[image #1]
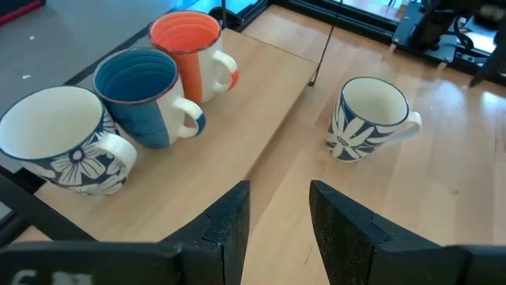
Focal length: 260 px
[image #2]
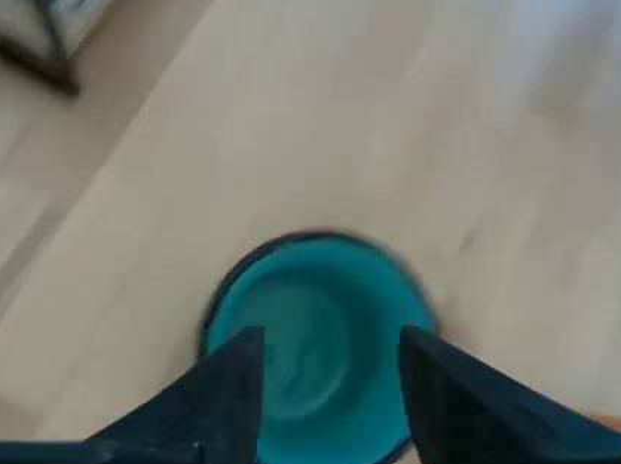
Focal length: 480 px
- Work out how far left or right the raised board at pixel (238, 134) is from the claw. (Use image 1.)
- Around 3 centimetres to the left.
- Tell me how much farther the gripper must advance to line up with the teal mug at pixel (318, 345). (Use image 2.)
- That'd be 16 centimetres.
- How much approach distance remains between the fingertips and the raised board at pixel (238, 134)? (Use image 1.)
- About 25 centimetres, forward only.
